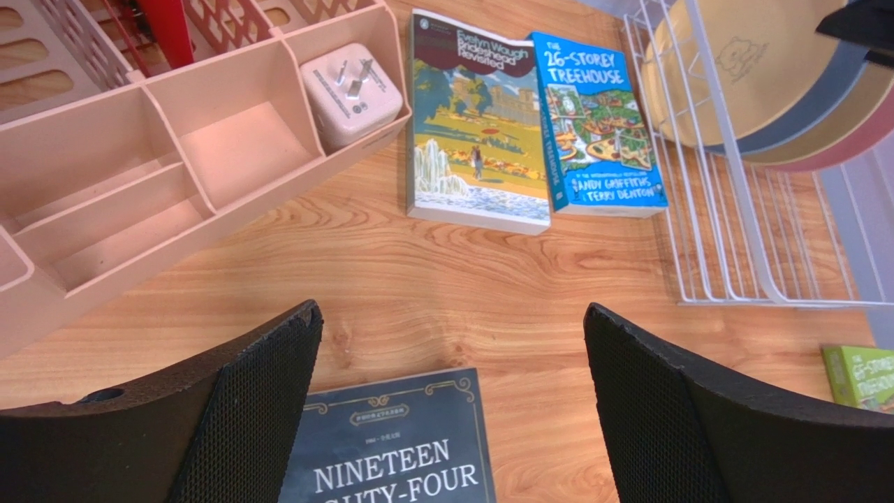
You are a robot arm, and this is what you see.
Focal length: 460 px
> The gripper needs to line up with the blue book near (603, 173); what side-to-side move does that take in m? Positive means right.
0.150
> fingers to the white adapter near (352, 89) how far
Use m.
0.214
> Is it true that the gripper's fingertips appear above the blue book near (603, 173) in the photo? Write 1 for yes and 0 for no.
0
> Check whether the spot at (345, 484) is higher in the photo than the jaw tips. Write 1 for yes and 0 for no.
0
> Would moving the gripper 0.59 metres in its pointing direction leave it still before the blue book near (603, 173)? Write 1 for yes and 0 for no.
0
